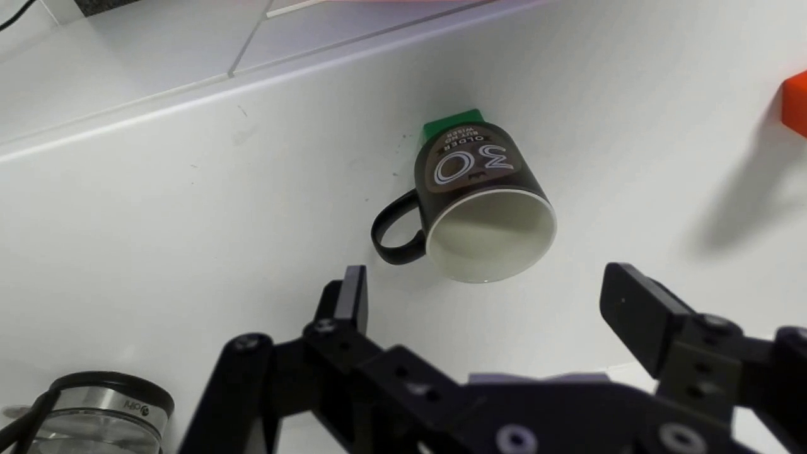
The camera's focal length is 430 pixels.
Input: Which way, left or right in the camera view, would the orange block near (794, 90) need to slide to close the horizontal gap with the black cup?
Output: left
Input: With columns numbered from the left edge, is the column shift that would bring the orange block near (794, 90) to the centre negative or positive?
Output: negative
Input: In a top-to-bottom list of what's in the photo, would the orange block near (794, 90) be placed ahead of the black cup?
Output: yes
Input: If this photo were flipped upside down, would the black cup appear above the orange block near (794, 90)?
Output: yes
